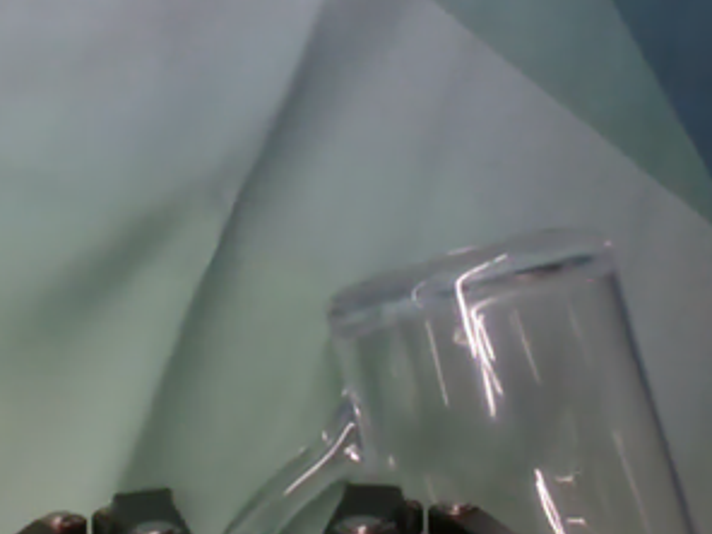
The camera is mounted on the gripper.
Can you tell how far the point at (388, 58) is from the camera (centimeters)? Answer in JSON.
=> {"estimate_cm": 32}
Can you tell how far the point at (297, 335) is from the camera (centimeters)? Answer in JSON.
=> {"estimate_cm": 29}
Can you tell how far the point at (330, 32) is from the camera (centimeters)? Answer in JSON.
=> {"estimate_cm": 31}
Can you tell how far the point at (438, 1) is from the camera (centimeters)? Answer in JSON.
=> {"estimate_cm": 33}
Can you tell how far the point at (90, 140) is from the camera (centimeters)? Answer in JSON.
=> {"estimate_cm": 27}
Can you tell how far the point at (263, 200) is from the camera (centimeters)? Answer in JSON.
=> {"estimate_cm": 29}
